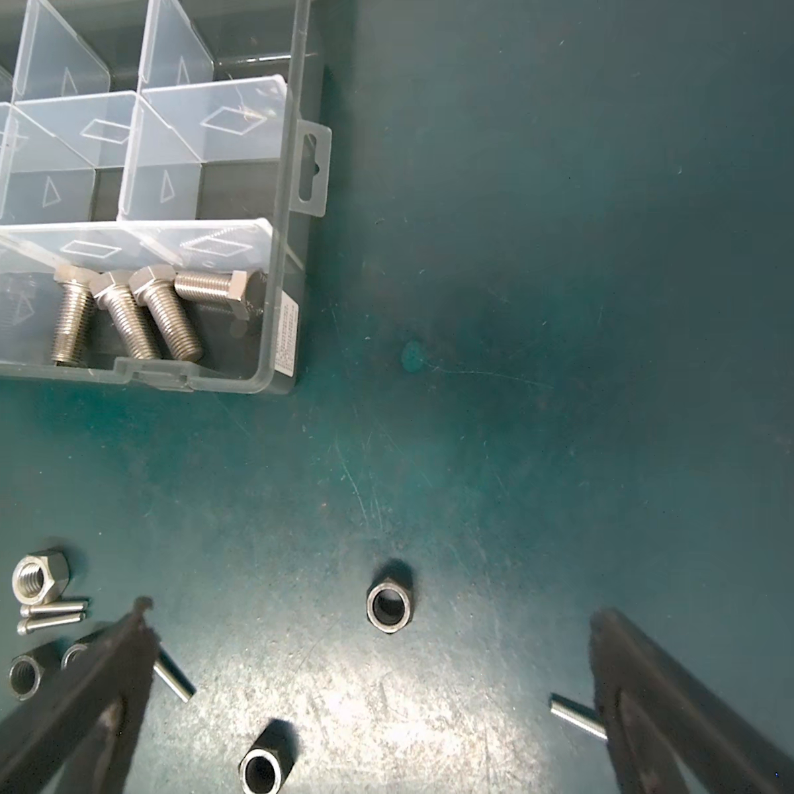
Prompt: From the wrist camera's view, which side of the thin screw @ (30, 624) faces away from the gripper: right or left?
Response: left

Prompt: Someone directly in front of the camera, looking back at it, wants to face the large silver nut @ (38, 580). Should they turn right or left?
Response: right

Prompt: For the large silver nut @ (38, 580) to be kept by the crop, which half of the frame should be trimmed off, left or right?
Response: right

